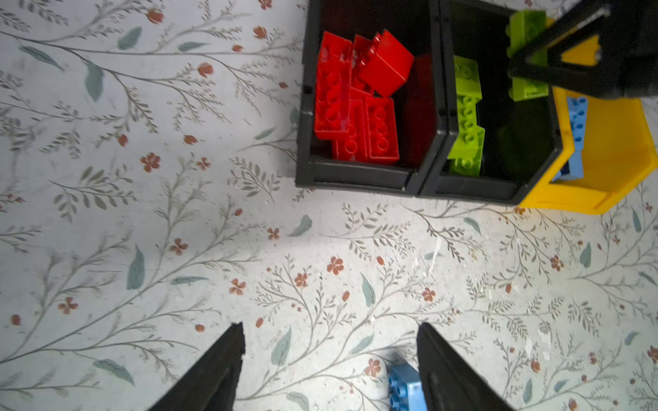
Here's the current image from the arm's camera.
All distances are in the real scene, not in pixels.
> How far is the spot at pixel (x=402, y=273) to the spot at pixel (x=65, y=159)?
I'd say 12.9 in.
> Point to a blue lego, then give the depth in inches.
(x=406, y=388), 7.6 in
> Out of the spot at pixel (x=77, y=105) and the spot at pixel (x=497, y=231), which is closer in?
Should be the spot at pixel (x=77, y=105).
